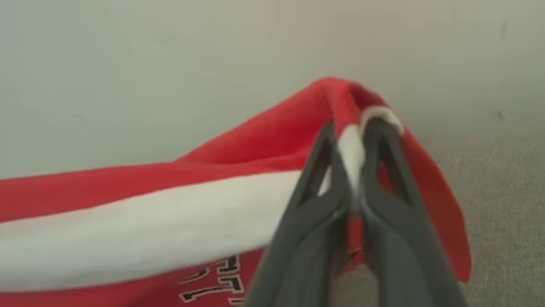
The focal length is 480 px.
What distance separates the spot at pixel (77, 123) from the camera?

About 0.616 meters.

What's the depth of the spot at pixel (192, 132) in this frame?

About 0.545 meters.

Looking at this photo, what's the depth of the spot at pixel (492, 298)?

About 0.177 meters.

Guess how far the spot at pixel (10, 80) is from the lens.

About 0.604 meters.

